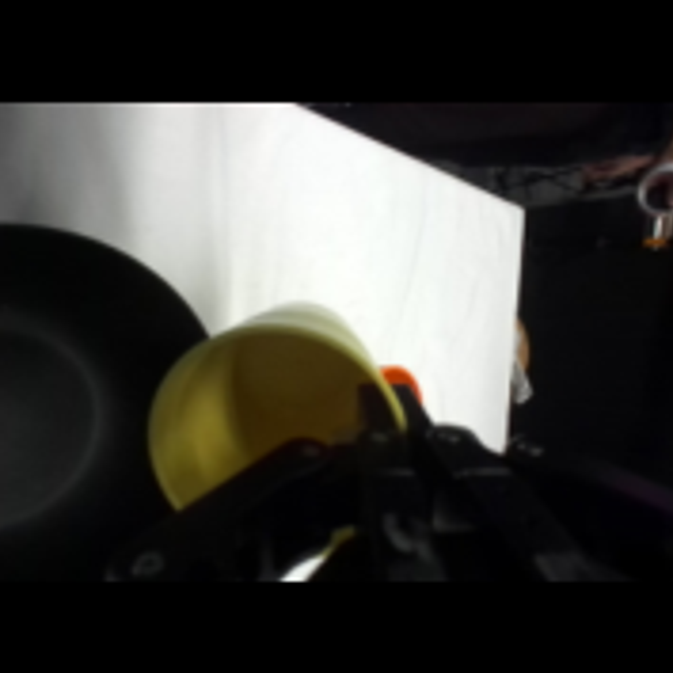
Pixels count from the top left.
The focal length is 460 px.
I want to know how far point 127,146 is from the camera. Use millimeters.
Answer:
241 millimeters.
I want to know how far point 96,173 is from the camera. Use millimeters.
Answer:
229 millimeters.
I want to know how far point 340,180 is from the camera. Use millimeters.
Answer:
364 millimeters.
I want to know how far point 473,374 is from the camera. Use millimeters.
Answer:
548 millimeters.
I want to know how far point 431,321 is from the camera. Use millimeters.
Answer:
474 millimeters.
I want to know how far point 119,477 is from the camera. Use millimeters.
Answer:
227 millimeters.
